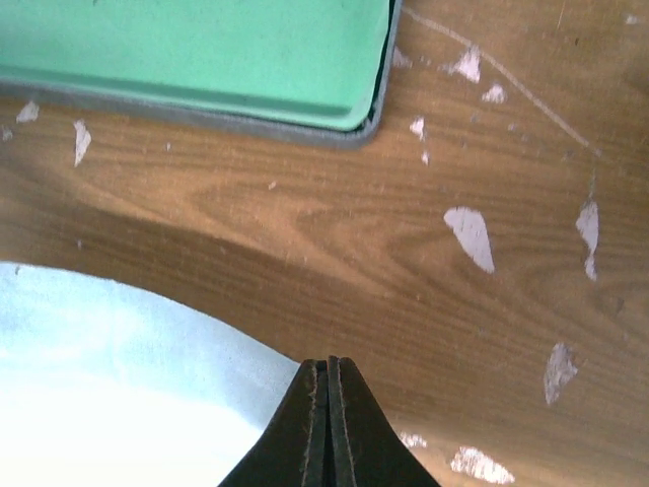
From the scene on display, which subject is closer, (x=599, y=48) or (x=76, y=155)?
(x=599, y=48)

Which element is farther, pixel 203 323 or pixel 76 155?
pixel 76 155

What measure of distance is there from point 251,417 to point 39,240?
0.324 ft

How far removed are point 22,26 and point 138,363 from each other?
0.12 m

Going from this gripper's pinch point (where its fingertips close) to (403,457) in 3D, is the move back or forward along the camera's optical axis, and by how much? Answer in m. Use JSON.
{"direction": "back", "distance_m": 0.041}

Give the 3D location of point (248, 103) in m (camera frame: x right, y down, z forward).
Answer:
(-0.025, -0.045, 0.126)

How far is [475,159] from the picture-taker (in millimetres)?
122

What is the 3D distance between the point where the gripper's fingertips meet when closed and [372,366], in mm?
33

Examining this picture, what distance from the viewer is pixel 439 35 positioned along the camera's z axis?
124mm

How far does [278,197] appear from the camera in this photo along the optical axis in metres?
0.13

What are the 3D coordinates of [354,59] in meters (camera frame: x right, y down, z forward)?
(0.009, -0.057, 0.122)

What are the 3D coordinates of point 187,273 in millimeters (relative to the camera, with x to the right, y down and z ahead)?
(-47, 9, 133)

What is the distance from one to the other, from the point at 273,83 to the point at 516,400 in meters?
0.12

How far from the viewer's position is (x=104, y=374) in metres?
0.13

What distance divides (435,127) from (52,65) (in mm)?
131

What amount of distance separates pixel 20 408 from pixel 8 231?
0.204ft

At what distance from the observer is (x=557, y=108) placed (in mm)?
119

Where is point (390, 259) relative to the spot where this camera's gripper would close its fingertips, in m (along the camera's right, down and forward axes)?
(0.020, -0.029, 0.029)

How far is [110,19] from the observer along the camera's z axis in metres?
0.14

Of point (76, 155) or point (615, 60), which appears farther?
point (76, 155)

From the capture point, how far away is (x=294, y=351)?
0.13 meters

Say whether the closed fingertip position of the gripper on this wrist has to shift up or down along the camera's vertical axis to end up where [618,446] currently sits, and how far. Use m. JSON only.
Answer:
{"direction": "down", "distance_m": 0.026}

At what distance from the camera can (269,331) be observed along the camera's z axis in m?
0.13

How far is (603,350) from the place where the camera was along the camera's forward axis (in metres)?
0.12

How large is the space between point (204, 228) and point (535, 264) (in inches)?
4.15
